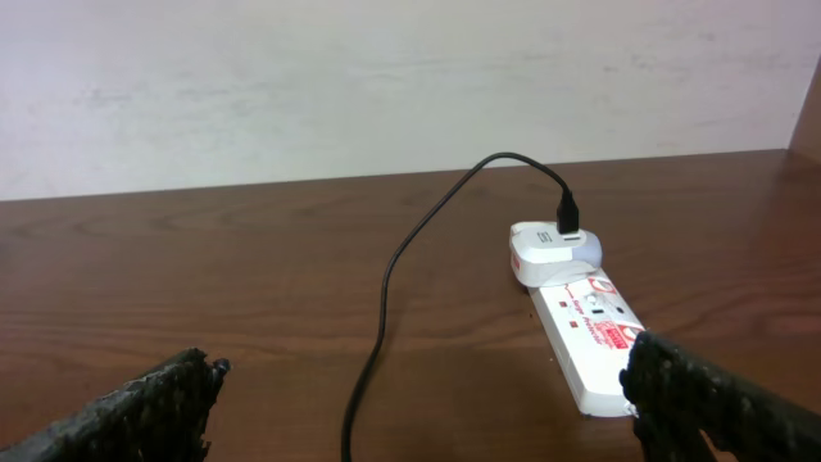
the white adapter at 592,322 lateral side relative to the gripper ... right
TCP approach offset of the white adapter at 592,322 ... 18 cm
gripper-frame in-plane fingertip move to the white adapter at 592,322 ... 14 cm right; 12 cm down
